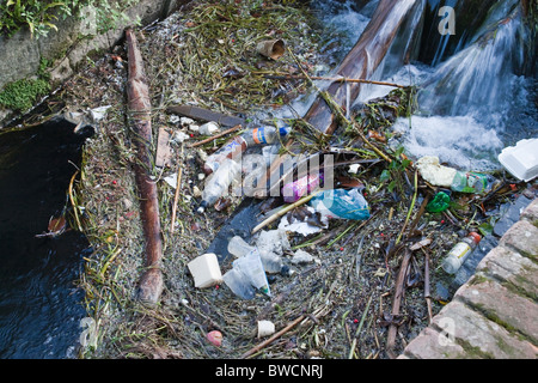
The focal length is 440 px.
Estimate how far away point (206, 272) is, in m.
2.85
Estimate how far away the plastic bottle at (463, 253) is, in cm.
272.1
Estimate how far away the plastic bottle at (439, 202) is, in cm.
306.1
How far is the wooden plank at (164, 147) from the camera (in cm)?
353.7
